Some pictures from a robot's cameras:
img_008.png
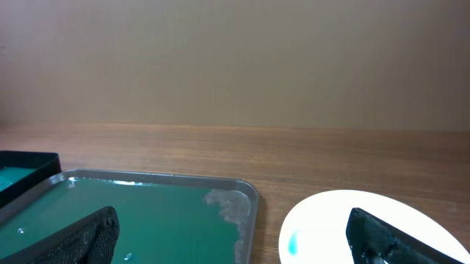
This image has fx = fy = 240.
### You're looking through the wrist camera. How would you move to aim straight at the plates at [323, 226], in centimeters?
11.7 right; 17.0 down

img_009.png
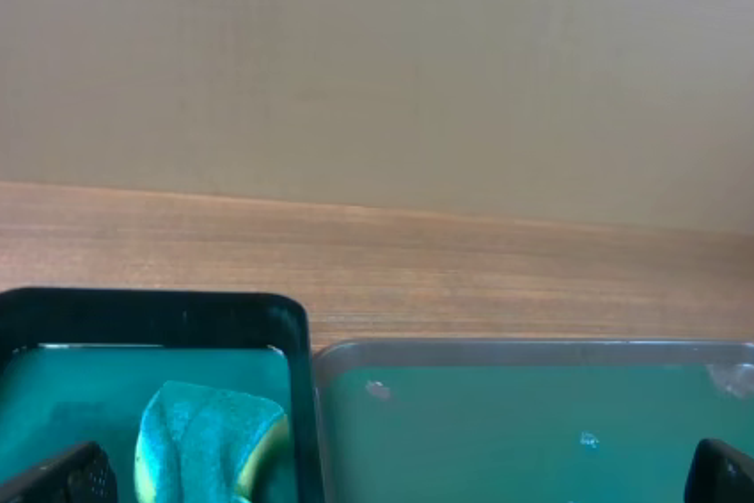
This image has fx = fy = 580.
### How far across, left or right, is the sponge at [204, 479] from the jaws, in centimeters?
8.6 left

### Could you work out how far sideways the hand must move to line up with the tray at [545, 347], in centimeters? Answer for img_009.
10.5 right

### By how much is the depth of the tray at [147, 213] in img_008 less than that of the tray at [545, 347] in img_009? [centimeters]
5.9

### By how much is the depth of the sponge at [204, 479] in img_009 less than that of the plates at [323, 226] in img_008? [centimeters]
5.7

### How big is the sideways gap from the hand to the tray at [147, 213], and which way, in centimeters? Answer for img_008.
13.3 left

